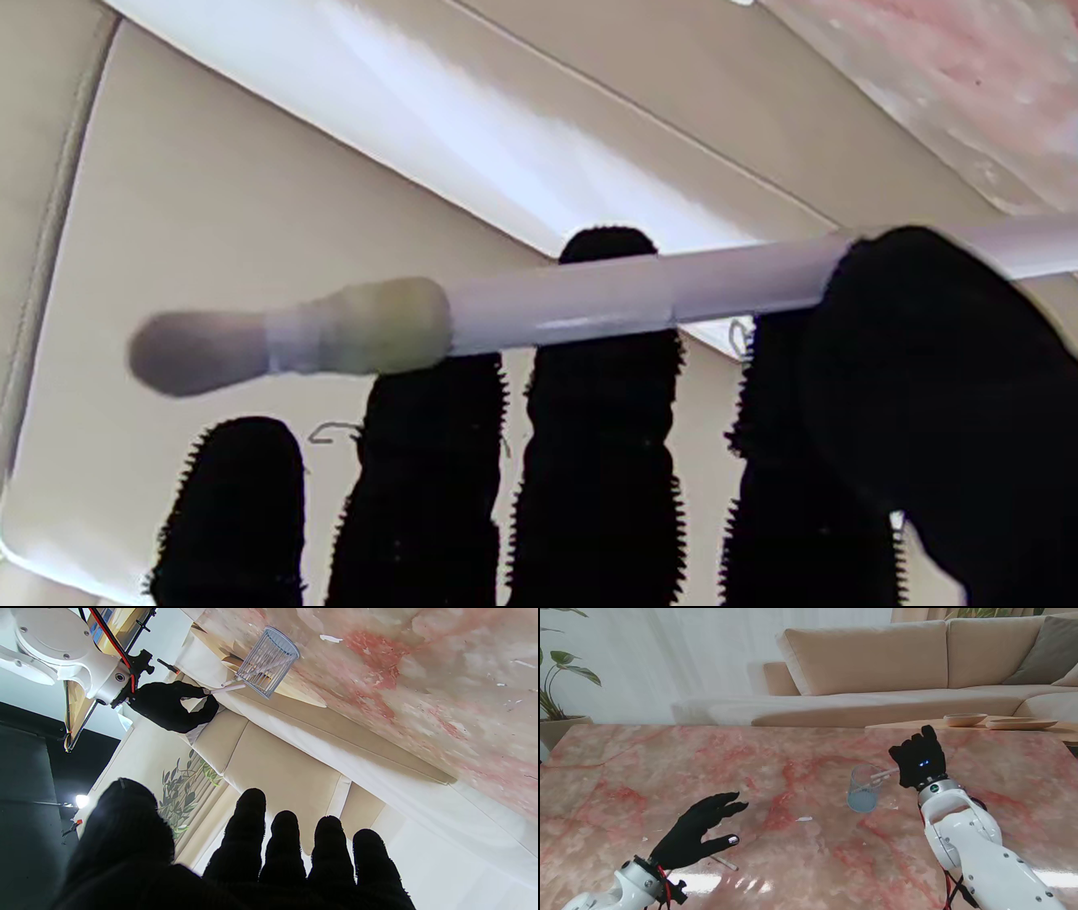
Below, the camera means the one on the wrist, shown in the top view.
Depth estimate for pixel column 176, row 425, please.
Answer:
The depth is 38.8 centimeters.
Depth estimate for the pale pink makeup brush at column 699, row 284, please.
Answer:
The depth is 10.4 centimeters.
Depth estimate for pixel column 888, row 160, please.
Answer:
The depth is 45.7 centimeters.
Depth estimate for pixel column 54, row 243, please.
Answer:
The depth is 37.8 centimeters.
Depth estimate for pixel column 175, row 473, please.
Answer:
The depth is 38.8 centimeters.
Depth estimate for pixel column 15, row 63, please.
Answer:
The depth is 37.4 centimeters.
